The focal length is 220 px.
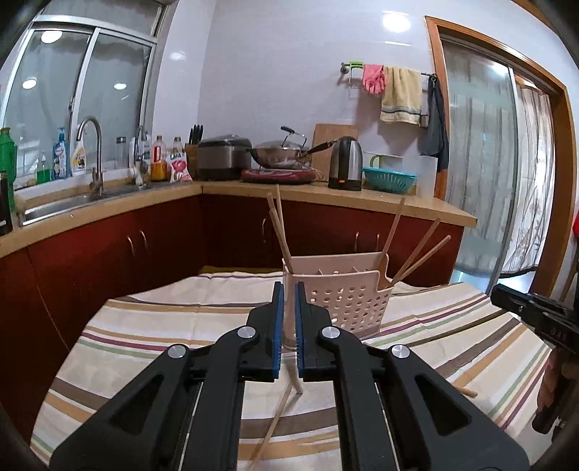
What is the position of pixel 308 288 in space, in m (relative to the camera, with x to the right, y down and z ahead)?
(0.026, 0.073, 0.296)

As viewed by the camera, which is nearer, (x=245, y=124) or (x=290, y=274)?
(x=290, y=274)

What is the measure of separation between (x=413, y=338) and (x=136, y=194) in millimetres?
899

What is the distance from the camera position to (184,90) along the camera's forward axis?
126.0 centimetres

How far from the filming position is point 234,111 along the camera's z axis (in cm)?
137.2

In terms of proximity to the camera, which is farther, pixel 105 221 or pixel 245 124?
pixel 245 124

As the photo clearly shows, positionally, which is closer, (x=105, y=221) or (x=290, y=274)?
(x=290, y=274)

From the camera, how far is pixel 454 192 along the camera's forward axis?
1.261 metres

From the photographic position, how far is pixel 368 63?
39.19 inches

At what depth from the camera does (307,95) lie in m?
1.192

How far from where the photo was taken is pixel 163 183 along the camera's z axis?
93.8 centimetres

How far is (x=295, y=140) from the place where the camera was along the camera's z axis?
0.945 meters

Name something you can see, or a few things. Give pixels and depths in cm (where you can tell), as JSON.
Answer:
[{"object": "pale pink perforated utensil basket", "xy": [347, 301], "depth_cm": 31.3}, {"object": "pale chopstick", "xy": [299, 384]}, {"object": "loose chopstick", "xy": [271, 428]}, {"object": "striped tablecloth", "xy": [145, 326], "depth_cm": 33.0}]

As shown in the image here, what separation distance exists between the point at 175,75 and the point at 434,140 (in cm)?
170.8

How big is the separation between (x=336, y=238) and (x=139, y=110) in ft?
4.947

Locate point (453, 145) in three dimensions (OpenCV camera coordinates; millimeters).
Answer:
(1153, -626, 1172)

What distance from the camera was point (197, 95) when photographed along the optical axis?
1.400 metres

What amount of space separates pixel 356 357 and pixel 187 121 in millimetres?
1779
